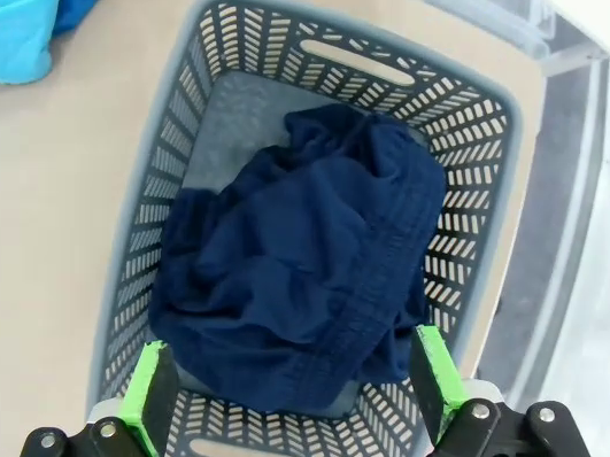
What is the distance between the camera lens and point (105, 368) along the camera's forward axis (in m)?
0.22

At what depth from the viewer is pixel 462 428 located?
8.4cm

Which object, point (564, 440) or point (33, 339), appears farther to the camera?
point (33, 339)

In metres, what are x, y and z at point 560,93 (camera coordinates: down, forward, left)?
(-0.544, 1.392, -1.009)

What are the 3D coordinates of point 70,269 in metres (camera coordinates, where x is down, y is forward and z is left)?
(0.035, 0.327, 0.205)

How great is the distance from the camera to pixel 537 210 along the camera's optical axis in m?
1.39

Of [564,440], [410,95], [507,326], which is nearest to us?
[564,440]

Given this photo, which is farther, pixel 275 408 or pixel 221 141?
pixel 221 141

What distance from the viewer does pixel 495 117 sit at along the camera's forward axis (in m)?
0.26

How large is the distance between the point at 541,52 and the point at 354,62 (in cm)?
135.4

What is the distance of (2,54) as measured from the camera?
10.16 inches

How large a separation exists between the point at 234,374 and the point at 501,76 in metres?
0.38

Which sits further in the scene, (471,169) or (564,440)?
(471,169)

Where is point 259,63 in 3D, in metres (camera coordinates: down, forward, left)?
(-0.130, 0.312, 0.036)

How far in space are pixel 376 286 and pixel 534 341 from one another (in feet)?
4.90

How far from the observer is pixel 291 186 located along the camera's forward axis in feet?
0.83

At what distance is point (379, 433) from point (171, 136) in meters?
0.27

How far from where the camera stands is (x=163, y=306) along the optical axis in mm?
279

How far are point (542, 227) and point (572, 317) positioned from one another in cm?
36.0

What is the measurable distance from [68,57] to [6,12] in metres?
0.09

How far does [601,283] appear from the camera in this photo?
1.23 meters

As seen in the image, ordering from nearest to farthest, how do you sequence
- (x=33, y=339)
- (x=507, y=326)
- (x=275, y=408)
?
(x=275, y=408) < (x=33, y=339) < (x=507, y=326)

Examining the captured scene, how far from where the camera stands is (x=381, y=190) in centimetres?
24.7
